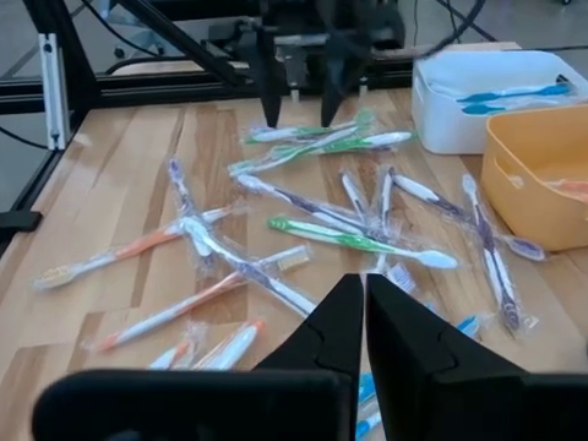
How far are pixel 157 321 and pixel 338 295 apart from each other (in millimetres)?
272

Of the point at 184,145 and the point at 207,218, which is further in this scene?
the point at 184,145

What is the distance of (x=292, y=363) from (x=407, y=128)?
52.5 cm

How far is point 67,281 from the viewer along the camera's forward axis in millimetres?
368

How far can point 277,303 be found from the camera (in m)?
0.337

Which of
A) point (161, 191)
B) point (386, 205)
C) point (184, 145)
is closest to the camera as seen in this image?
point (386, 205)

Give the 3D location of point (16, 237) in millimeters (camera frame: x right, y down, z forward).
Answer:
(-277, 17, 418)

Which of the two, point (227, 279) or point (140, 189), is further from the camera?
point (140, 189)

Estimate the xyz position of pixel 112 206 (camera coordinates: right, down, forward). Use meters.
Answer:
(-0.196, -0.015, 0.445)

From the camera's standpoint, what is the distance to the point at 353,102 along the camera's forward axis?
0.601m

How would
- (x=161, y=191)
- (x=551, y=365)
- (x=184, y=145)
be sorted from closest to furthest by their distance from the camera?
(x=551, y=365) < (x=161, y=191) < (x=184, y=145)

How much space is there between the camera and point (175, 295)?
349mm

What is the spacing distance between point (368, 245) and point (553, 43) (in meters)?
3.703

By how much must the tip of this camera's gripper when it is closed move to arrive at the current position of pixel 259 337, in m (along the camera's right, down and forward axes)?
(-0.046, 0.073, 0.206)

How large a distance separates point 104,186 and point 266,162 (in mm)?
187

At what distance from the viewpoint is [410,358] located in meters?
0.064

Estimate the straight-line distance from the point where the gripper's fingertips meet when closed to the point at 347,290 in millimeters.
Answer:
18

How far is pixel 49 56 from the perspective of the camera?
0.548 meters

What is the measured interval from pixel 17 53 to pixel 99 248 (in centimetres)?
395.1

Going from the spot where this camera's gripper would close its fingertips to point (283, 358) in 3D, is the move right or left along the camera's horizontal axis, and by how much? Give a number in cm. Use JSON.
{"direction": "left", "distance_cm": 2.1}

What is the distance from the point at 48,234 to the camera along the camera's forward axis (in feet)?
1.372

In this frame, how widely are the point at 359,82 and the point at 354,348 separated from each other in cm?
59.9

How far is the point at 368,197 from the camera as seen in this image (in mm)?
433

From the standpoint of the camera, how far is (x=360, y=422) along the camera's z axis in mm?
259

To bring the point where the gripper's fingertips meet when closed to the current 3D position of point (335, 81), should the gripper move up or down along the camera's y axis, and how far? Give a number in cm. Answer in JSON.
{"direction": "up", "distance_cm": 14.0}

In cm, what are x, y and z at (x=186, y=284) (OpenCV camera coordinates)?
(-9.3, 5.6, 35.7)

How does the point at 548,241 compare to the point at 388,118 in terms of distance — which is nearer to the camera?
the point at 548,241
